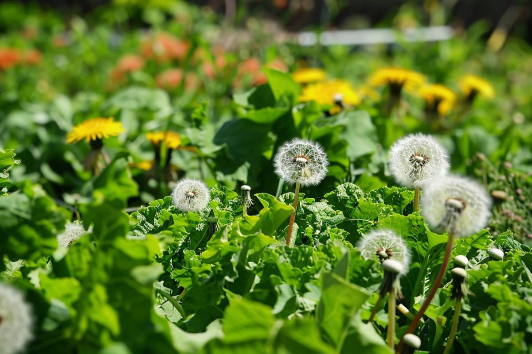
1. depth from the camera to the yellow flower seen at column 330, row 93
Roughly 32.4 inches.
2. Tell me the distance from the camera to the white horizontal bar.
Roughly 74.6 inches.
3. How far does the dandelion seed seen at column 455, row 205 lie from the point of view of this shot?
Roughly 18.4 inches.
